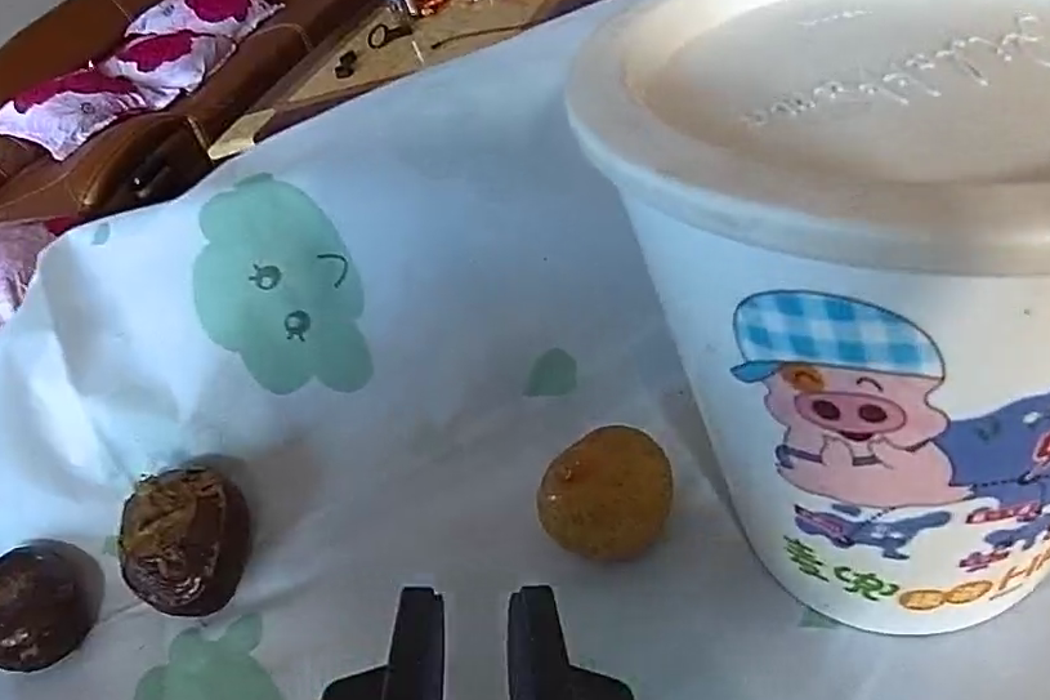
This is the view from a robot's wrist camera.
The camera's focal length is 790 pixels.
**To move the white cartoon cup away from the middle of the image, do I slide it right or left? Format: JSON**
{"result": "right"}

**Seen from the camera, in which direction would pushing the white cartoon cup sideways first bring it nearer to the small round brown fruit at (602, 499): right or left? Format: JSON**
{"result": "left"}

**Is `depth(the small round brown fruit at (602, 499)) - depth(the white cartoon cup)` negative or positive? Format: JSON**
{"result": "positive"}

